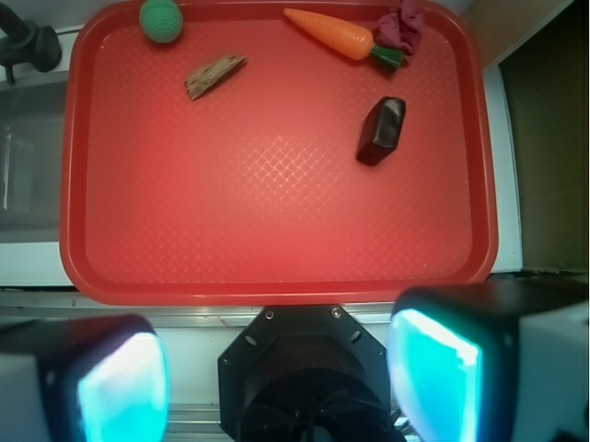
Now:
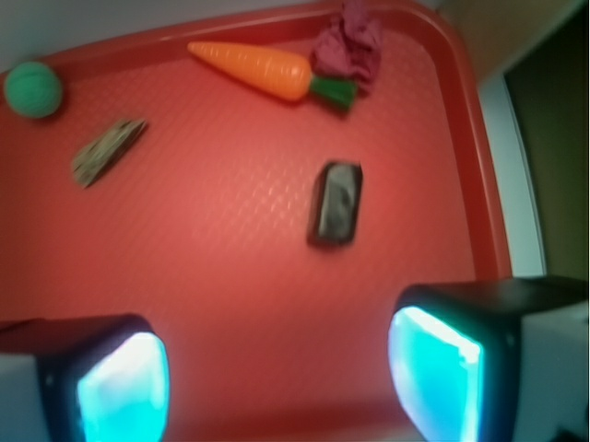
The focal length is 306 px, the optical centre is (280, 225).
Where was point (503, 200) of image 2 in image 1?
[493, 151]
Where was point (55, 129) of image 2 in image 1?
[171, 53]
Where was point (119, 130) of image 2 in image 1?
[229, 60]
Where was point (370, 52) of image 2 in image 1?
[415, 34]
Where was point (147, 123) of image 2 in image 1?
[247, 61]
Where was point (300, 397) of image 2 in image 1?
[341, 270]
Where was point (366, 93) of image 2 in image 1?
[406, 64]
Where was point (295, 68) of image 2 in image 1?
[363, 37]
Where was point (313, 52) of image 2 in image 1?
[378, 27]
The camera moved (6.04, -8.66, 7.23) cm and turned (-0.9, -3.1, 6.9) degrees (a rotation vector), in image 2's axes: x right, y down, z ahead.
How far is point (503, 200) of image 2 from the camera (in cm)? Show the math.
Same point in image 1: (493, 151)
Lens distortion: too large to triangulate
Depth by eye: about 20.6 cm
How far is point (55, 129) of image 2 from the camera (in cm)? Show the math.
Same point in image 1: (171, 53)
Lens distortion: too large to triangulate
Depth by eye: about 22.0 cm
